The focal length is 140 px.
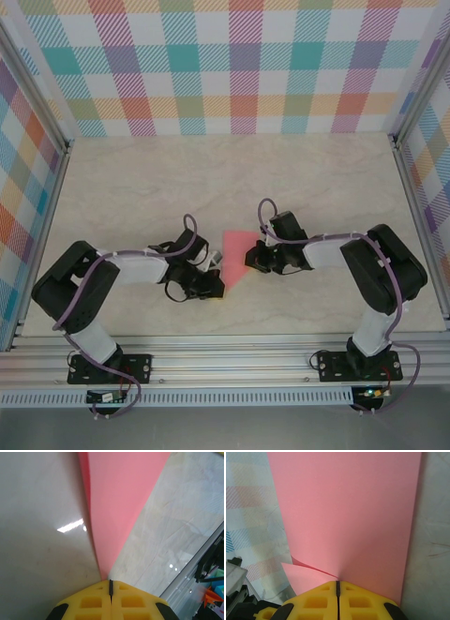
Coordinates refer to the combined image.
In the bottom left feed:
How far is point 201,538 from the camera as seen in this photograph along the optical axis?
231mm

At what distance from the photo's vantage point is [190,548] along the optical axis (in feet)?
0.678

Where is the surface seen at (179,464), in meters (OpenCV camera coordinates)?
(0.052, -0.054, 0.102)

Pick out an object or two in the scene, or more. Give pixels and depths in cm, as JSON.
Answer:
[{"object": "rail", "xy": [191, 564], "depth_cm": 25.8}]

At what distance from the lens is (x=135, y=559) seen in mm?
107

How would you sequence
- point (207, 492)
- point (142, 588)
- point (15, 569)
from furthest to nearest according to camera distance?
point (207, 492) → point (142, 588) → point (15, 569)

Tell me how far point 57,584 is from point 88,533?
2.9 cm

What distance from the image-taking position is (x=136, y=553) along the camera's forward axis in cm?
10.5

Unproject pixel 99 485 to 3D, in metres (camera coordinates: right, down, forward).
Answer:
(-0.005, -0.023, 0.062)

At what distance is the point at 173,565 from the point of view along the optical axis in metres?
0.180

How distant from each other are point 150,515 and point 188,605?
1.439 feet

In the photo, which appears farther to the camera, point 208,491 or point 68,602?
point 208,491

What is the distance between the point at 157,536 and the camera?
0.119 metres

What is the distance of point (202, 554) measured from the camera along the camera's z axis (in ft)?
0.926

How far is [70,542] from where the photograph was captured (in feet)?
0.204

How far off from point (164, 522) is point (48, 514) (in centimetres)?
9.7

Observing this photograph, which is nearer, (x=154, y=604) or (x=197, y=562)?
(x=154, y=604)

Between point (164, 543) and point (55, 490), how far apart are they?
114 mm
